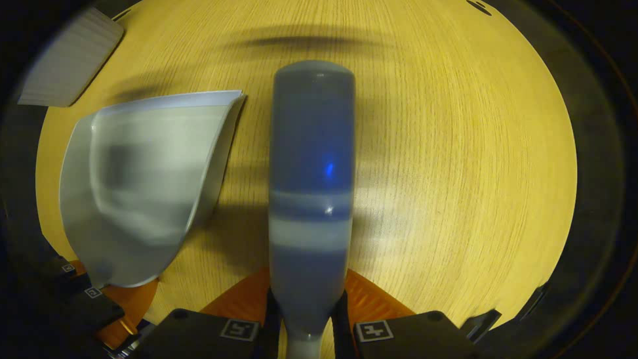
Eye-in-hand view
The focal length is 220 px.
Not the pixel distance, the real one: how far is the point at (229, 151) from the broom seen at (311, 170)?
(1) 7.5 centimeters
(2) 4.2 centimeters
Answer: 1
camera to the broom seen at (311, 170) distance pls
(1) 7.7 centimeters
(2) 23.3 centimeters
(3) 13.4 centimeters
(4) 4.4 centimeters
Answer: 1
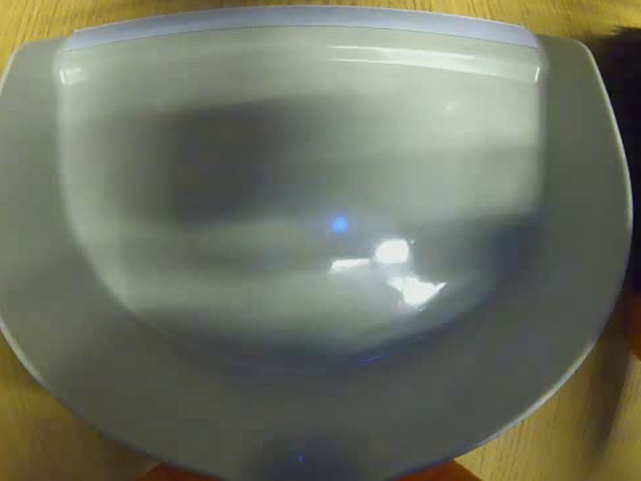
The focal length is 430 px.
Not the pixel distance, the real one: how far is the point at (189, 201) from the dustpan seen at (307, 218)?
(1) 8.7 centimeters
(2) 37.1 centimeters
(3) 17.9 centimeters
(4) 4.2 centimeters
Answer: 4
camera to the dustpan seen at (307, 218) distance pls
(1) 47.4 centimeters
(2) 26.1 centimeters
(3) 14.4 centimeters
(4) 8.0 centimeters
Answer: 3
